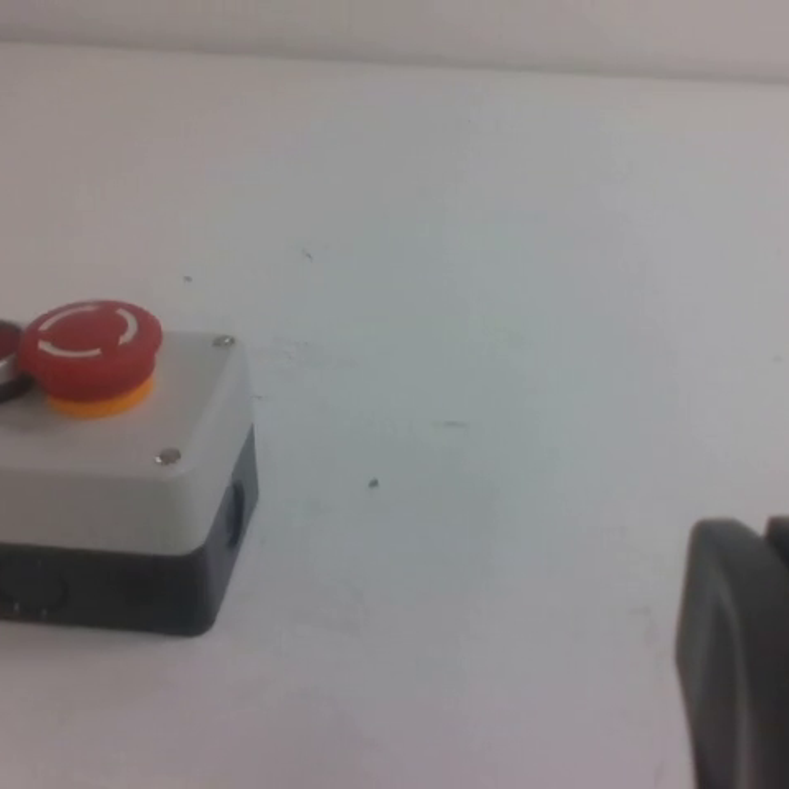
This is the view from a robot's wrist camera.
- the red cap at (87, 352) width across: 4 cm.
